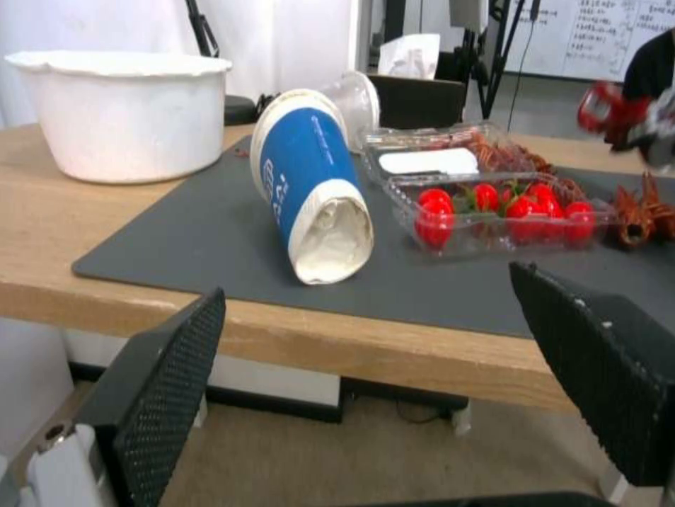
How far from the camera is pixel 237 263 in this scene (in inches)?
10.40

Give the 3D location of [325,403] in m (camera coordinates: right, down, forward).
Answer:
(-0.042, 0.377, 1.146)

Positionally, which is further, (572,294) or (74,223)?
(74,223)

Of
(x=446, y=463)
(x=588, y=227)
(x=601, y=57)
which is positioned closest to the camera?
(x=588, y=227)

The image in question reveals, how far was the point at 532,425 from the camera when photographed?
3.887 feet

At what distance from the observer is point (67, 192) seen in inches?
14.17

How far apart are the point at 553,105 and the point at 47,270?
9.387 ft

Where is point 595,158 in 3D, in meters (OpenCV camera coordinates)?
(0.456, -0.126, 0.600)

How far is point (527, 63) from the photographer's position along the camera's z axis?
7.114 ft

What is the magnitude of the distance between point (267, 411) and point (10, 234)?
0.990m

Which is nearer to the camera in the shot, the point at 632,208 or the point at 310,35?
the point at 632,208

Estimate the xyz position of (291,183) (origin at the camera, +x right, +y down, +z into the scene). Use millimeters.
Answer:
(-32, -37, 239)

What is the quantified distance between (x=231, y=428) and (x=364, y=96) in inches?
37.88

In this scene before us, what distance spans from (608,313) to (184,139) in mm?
407

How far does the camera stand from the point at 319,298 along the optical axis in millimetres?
234

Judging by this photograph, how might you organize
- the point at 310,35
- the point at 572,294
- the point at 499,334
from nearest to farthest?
the point at 572,294, the point at 499,334, the point at 310,35

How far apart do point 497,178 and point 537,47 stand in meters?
2.259

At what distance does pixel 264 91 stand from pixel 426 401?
0.898m

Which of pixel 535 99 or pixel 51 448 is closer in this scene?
pixel 51 448

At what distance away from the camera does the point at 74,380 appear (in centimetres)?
122.1

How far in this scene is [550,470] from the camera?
105.9 centimetres

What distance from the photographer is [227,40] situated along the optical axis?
0.781m

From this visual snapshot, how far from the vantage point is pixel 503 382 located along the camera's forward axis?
19.3 cm
